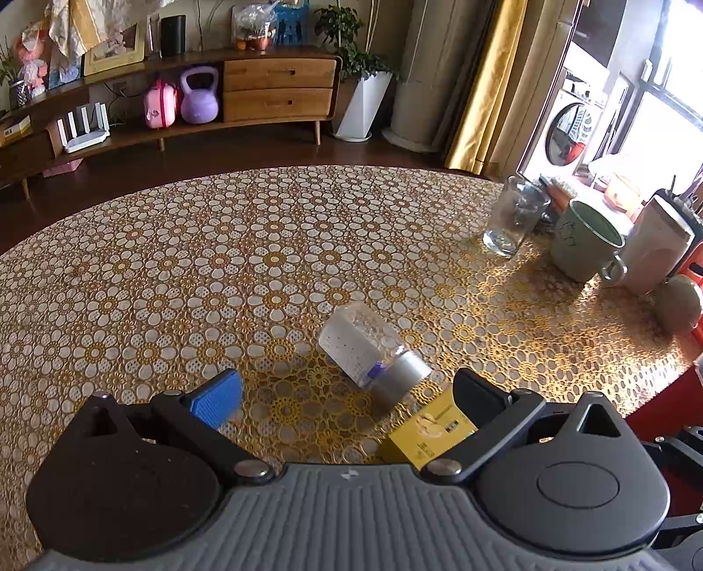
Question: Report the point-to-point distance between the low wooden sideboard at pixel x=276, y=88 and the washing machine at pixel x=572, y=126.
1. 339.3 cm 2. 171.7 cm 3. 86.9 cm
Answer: 2

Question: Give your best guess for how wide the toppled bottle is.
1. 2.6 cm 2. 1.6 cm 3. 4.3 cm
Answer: 3

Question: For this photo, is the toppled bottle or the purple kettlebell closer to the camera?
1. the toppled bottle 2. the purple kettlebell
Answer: 1

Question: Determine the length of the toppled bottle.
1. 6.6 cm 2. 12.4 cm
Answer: 1

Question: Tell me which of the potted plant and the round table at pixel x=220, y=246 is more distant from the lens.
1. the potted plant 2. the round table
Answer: 1

